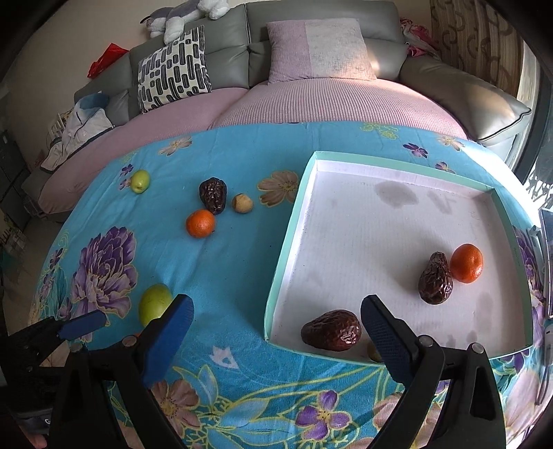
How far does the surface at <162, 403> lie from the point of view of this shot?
The range from the camera to the surface at <162, 403> is 13 cm.
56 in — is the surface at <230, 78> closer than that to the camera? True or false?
True
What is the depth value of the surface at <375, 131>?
The surface at <375, 131> sits 34 cm from the camera.
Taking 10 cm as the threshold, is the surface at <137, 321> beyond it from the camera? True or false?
True
